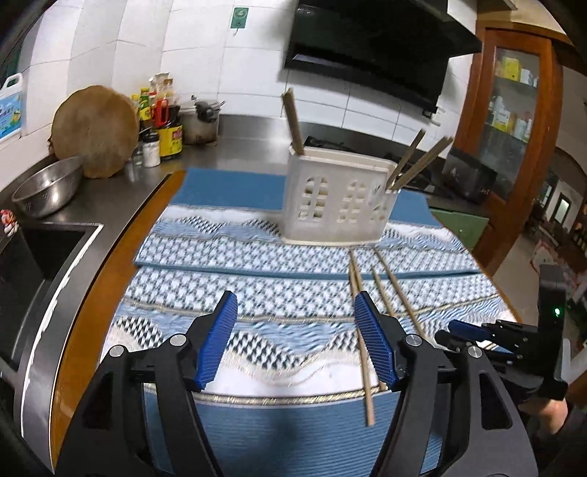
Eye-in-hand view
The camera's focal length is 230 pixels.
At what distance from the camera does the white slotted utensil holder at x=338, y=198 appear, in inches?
Its depth is about 13 inches.
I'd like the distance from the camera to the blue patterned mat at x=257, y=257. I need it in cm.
It's 32 centimeters away.
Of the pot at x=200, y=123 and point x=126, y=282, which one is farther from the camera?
The pot at x=200, y=123 sits farther back.
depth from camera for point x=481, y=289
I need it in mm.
About 342 millimeters.
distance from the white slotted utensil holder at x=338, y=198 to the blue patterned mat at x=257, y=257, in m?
Close to 0.15 meters.
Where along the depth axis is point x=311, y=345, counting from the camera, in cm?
23 centimeters.
